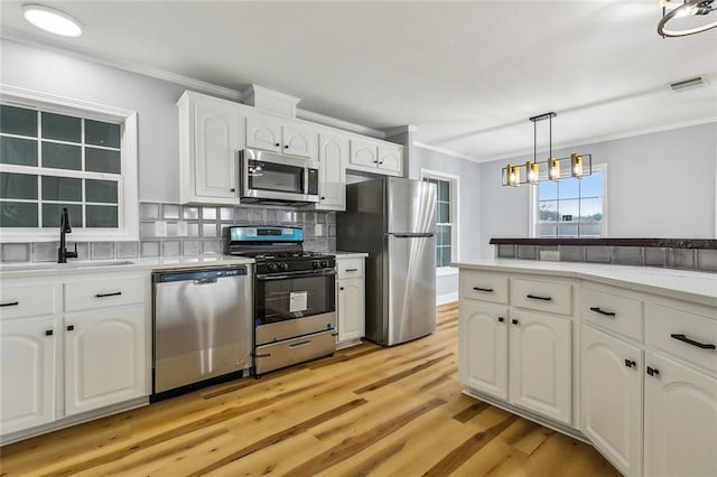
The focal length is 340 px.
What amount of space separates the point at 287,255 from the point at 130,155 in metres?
1.45

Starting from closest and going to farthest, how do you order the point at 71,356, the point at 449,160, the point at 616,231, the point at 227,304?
the point at 71,356 < the point at 227,304 < the point at 616,231 < the point at 449,160

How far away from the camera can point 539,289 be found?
6.43 feet

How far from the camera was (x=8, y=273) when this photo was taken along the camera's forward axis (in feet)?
5.94

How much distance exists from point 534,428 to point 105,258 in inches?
124

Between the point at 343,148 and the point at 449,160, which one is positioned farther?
the point at 449,160

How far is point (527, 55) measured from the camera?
2.61 m

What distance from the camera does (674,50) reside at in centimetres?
255

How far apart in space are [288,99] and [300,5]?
131 cm

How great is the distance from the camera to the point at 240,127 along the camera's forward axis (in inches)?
116

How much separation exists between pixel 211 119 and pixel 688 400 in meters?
3.23

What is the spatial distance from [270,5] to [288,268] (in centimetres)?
184

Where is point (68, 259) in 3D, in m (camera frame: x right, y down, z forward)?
(-2.05, 0.15, 2.44)

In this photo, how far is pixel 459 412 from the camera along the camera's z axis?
2.18 m

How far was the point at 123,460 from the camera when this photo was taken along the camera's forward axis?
1.72m

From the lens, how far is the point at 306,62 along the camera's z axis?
271 centimetres

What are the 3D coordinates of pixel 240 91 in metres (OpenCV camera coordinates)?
(-1.10, -1.38, 3.21)

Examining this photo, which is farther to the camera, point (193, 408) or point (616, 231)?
point (616, 231)

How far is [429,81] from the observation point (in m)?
3.07

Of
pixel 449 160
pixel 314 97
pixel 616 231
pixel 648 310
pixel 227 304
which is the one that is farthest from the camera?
pixel 449 160

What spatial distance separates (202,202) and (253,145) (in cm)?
68

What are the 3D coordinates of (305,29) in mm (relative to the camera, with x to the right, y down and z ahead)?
(-354, -1390, 2289)

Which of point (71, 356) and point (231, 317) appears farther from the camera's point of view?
point (231, 317)
